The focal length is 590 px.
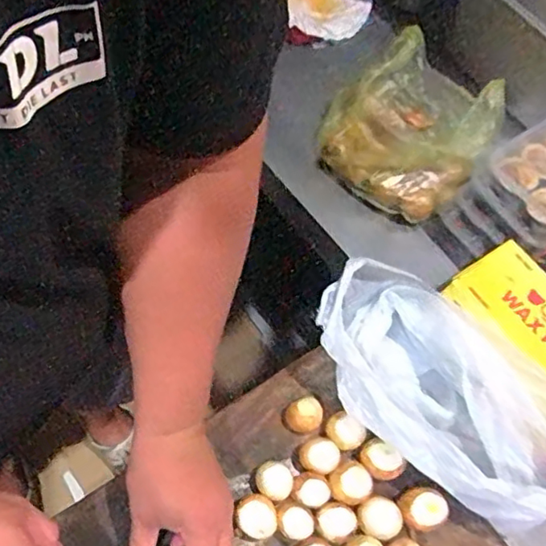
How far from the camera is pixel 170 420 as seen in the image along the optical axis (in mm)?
488

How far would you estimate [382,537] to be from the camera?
0.571 meters

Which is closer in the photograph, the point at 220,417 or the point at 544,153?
the point at 220,417

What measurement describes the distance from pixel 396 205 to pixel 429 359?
0.686ft

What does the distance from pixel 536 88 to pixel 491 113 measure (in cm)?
13.3

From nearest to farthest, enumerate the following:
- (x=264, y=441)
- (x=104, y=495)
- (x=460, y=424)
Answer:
(x=104, y=495) < (x=264, y=441) < (x=460, y=424)

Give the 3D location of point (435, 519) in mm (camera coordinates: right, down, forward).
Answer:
(152, 241, 580)

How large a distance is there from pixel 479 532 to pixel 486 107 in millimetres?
476

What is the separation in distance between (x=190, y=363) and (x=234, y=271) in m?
0.088

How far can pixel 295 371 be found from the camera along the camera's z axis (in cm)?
67.0

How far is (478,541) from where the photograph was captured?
0.608 meters

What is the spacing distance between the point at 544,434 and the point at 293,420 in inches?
9.59

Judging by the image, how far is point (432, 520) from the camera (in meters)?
0.579

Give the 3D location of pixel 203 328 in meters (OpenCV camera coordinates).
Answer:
(-0.060, 0.048, 0.486)

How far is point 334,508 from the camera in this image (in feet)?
1.884

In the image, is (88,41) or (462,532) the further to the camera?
(462,532)

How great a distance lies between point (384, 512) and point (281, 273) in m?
0.382

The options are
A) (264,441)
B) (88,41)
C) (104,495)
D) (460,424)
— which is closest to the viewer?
(88,41)

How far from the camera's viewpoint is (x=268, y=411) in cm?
64.2

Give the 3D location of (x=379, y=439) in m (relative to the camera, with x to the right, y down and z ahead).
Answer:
(0.103, 0.170, 0.602)

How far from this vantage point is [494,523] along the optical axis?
0.622 m

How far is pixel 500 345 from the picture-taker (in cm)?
65.8
